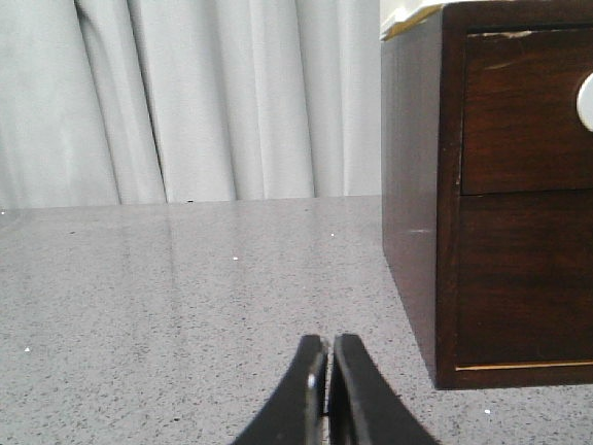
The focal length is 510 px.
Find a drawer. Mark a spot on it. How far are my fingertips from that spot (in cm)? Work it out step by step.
Where the fingertips would meet: at (327, 371), depth: about 11.6 cm
Drawer: at (528, 141), depth: about 26.0 cm
Forward = object depth - fingertip depth = 26.0 - 11.6 = 14.4 cm
Right of the fingertips: about 10.2 cm
Down from the fingertips: about -7.6 cm
Straight-line distance = sqrt(forward^2 + right^2 + down^2) = sqrt(14.4^2 + 10.2^2 + (-7.6)^2) = 19.2 cm
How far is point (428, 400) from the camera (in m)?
0.292
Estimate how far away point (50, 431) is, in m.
0.282
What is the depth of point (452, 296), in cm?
28.3
